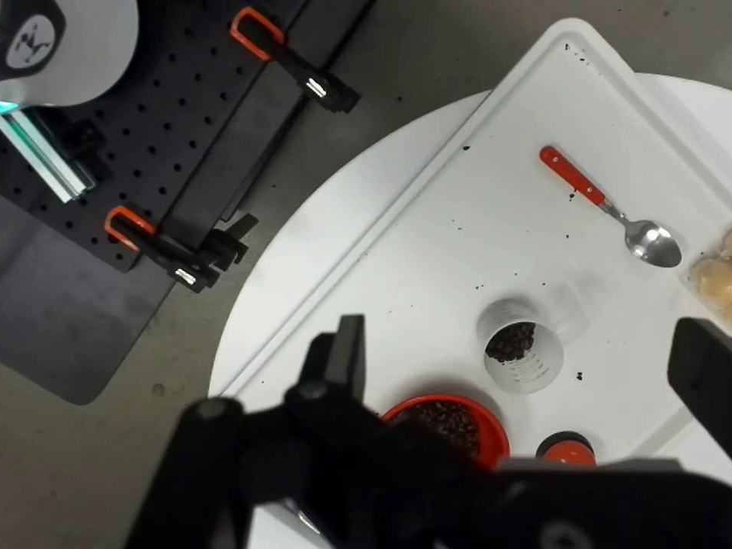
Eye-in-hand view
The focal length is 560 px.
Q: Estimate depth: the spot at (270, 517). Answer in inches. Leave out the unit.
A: 28.0
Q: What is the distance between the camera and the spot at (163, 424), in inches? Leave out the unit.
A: 59.2
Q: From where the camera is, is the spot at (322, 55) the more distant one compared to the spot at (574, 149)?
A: no
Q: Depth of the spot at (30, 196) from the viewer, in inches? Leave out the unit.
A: 20.9
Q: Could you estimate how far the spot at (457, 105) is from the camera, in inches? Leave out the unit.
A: 22.7
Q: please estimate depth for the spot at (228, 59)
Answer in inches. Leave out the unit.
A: 19.4
